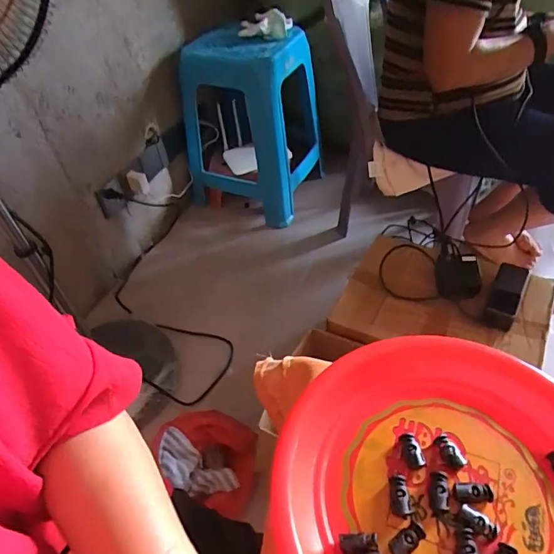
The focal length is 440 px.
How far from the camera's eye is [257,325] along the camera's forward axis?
3.576 feet

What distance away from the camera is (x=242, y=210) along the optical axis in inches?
53.94

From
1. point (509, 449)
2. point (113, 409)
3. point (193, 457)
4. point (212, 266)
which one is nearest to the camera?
point (113, 409)

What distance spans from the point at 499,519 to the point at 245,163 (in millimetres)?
1167

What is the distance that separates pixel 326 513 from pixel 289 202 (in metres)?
1.113

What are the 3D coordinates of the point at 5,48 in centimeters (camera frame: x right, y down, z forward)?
(-29.2, -24.6, 47.4)

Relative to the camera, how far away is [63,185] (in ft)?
3.012

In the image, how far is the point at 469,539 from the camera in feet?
1.006

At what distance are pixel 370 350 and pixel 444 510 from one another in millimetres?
137

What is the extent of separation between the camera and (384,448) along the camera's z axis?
36.7 cm

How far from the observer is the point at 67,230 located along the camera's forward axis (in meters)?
0.962

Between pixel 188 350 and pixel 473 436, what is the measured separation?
0.810 meters

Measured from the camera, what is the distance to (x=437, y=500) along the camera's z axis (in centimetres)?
32.6

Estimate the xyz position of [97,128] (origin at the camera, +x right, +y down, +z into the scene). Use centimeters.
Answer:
(-40.0, -33.1, 98.1)

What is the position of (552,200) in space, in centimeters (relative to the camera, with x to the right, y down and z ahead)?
(60.8, -16.8, 97.3)

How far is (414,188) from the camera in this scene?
3.285 ft

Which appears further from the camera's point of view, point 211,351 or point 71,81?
point 211,351

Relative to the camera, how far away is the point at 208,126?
1.280 m

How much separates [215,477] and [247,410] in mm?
210

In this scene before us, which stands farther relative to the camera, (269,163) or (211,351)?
(269,163)

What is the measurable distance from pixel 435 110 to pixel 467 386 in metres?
0.739

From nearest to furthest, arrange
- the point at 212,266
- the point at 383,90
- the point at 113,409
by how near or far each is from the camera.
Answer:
the point at 113,409 < the point at 383,90 < the point at 212,266

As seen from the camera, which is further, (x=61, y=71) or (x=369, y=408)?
(x=61, y=71)
